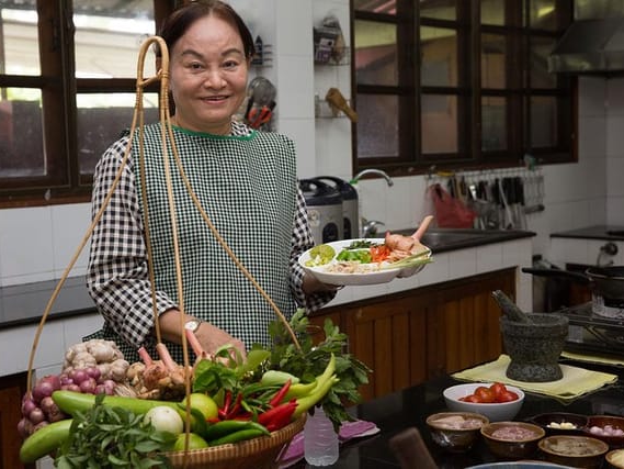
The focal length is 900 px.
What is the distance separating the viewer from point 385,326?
13.1ft

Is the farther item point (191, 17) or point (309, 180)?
point (309, 180)

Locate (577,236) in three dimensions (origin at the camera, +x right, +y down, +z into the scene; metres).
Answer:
(1.69, 0.01, 5.77)

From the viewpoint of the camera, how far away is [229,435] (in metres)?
1.23

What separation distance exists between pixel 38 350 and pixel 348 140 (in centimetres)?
224

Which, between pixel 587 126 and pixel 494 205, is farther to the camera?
pixel 587 126

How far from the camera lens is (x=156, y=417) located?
4.00ft

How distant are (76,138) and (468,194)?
255cm

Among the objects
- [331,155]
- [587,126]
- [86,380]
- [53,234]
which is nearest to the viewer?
[86,380]

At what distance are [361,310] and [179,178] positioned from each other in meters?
2.00

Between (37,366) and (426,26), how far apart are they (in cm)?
322

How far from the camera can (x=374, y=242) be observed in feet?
7.60

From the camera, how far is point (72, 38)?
3531 millimetres

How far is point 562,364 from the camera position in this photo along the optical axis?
2473 millimetres

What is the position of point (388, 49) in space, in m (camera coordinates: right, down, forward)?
(0.42, -1.01, 4.98)

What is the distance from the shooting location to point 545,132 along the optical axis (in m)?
6.19

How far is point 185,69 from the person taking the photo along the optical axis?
1.90m

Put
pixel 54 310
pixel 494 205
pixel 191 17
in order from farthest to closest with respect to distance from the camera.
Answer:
pixel 494 205 → pixel 54 310 → pixel 191 17

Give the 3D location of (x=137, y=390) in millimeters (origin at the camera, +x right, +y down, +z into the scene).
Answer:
(-266, 237, 1376)

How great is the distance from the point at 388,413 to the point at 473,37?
3.80m

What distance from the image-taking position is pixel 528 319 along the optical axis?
2.29 m

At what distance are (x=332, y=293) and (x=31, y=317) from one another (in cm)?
104

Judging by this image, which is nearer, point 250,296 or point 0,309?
point 250,296
